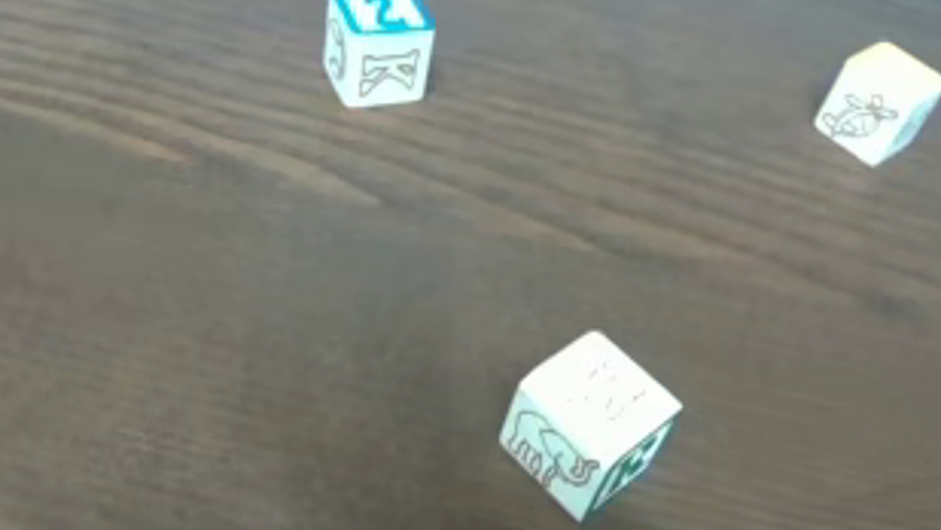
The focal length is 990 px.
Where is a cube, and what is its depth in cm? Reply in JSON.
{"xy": [589, 421], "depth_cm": 23.5}
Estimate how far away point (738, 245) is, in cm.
32.9
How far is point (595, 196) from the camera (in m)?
0.334
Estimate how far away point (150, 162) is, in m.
0.310
